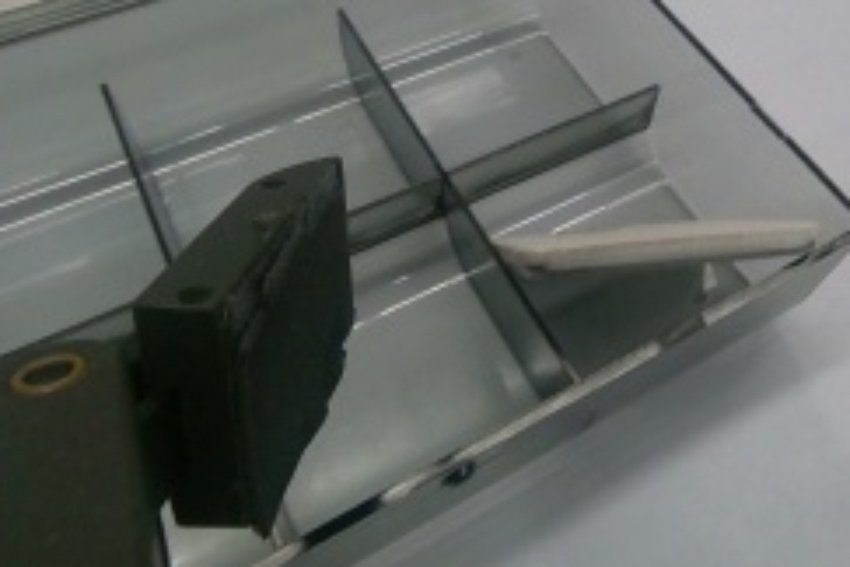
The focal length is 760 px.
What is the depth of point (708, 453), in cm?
16.5
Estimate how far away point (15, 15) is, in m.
0.163
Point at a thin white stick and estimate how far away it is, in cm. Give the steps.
Location: (662, 243)
Opposite edges: (502, 255), (820, 233)
Size in pixels = sqrt((820 - 502)**2 + (255 - 233)**2) = 319 px
Physical size ~ 5.9 cm
Distance = focal length * physical size / size in pixels = 760 * 5.9 / 319 = 14.1 cm
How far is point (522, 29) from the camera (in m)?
0.230
